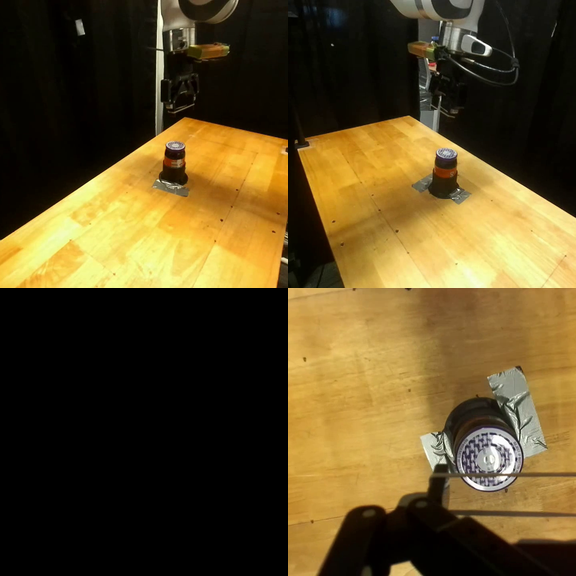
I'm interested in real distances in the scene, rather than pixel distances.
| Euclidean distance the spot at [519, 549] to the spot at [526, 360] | 0.342 m |
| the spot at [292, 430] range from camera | 0.441 m |
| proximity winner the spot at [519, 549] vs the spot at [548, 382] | the spot at [519, 549] |
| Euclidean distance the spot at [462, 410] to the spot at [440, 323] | 0.118 m |
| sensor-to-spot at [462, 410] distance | 0.395 m |
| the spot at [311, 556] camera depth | 0.476 m |
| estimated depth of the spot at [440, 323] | 0.392 m |
